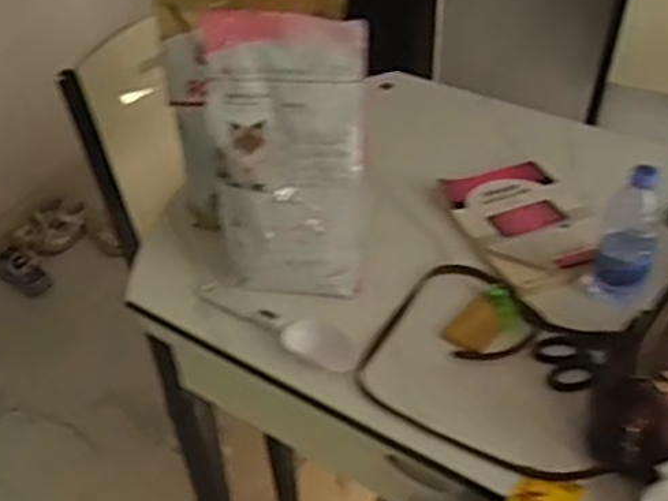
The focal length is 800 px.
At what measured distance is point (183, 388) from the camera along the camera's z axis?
48.19 inches

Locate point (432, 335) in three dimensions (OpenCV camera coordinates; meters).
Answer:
(0.125, 0.112, 1.035)

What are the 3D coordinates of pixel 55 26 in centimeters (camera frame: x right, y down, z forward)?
(-77.4, -61.2, 224.1)

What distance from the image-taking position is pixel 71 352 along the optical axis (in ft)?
6.439

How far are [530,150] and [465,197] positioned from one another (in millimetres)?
215

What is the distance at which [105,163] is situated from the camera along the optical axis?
1432 millimetres

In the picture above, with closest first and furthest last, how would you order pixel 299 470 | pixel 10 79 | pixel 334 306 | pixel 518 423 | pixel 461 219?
pixel 518 423 < pixel 334 306 < pixel 461 219 < pixel 299 470 < pixel 10 79

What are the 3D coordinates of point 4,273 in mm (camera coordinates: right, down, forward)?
(-892, 66, 2120)

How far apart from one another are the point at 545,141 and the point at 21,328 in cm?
139.9

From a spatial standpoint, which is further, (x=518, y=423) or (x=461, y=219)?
(x=461, y=219)

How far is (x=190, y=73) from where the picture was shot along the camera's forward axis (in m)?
1.037

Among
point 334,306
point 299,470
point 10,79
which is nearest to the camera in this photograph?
point 334,306

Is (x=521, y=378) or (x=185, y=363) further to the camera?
(x=185, y=363)

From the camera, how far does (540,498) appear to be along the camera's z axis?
84.4 cm

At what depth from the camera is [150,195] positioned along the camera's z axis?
1.474 metres

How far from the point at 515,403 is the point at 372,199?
1.381 feet

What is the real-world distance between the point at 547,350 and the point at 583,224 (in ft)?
0.694

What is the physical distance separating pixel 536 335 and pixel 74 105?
33.88 inches

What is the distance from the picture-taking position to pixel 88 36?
232.2cm

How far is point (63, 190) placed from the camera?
231.5cm

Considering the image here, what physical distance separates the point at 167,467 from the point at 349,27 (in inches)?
45.34

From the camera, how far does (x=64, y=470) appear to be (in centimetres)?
166.5

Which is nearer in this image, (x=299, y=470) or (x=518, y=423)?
(x=518, y=423)
